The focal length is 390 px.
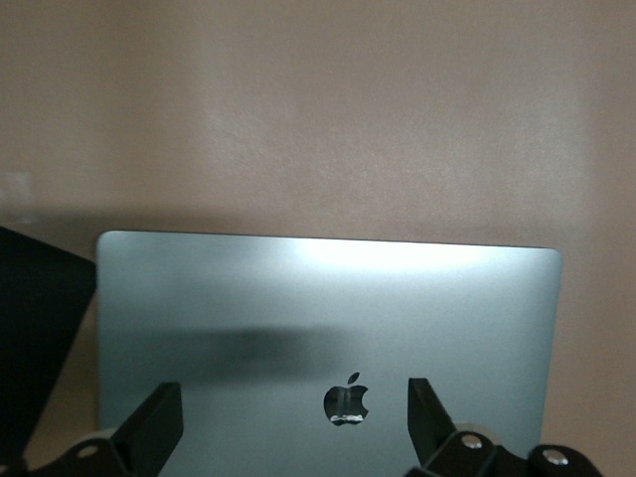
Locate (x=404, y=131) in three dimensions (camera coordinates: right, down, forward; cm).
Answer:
(5.5, -7.2, 25.0)

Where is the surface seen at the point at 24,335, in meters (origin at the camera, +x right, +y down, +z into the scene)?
(-0.176, 0.055, 0.227)

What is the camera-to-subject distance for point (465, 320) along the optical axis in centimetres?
26.5

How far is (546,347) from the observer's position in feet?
0.91

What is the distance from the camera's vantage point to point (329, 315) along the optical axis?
0.814ft

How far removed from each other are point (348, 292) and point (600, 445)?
0.811 feet

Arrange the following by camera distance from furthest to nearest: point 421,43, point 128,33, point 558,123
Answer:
point 558,123
point 421,43
point 128,33

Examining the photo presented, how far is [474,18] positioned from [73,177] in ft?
0.88

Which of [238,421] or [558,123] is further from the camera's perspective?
[558,123]

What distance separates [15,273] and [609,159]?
0.40 meters

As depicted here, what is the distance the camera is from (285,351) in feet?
0.81

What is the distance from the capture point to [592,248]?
0.28 metres

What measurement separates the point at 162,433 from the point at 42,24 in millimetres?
225

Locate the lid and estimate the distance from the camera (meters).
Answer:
(328, 298), 0.247 meters

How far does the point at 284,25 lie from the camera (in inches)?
9.11

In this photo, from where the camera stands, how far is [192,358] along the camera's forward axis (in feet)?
0.78

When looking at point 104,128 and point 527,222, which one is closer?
point 104,128

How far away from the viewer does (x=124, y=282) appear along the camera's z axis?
0.23 m
